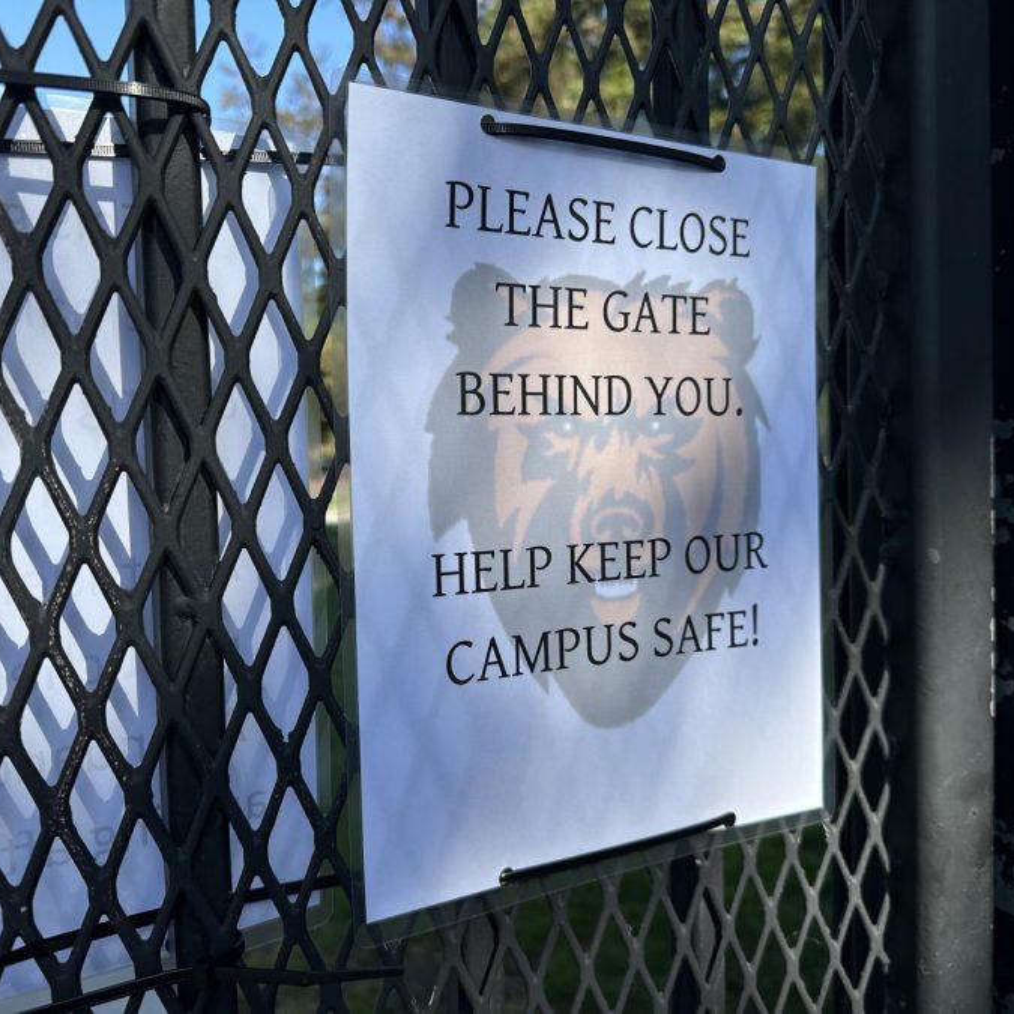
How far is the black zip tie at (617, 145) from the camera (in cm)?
43.3
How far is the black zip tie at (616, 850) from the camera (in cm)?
44.5
